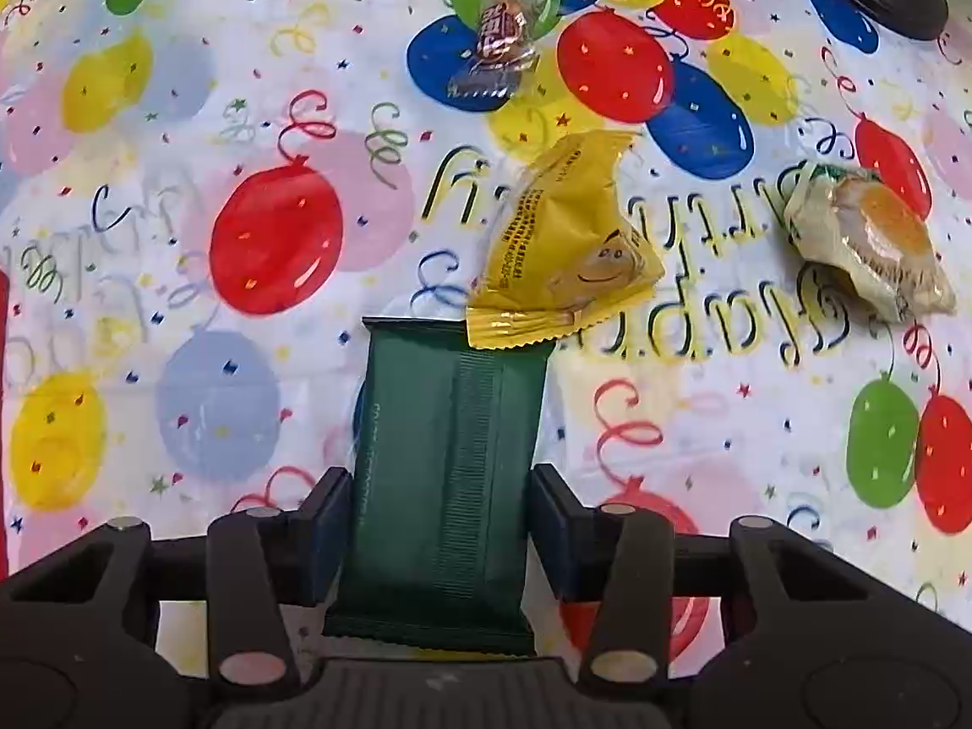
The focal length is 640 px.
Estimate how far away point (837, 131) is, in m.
0.203
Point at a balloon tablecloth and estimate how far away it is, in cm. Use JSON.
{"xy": [278, 46], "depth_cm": 21.3}
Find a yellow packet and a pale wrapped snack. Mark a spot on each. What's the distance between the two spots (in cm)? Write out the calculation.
Yellow packet: at (563, 242), depth: about 15.1 cm
Pale wrapped snack: at (869, 242), depth: about 15.7 cm
Gap across the image: about 9.9 cm
Depth gap = 15.7 - 15.1 = 0.6 cm
Straight-line distance = sqrt(gap across the image^2 + depth gap^2) = sqrt(9.9^2 + 0.6^2) = 9.9 cm
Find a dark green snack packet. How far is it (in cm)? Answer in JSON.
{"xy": [448, 442], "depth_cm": 14.7}
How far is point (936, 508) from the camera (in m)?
0.159
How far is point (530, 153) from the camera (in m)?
0.197
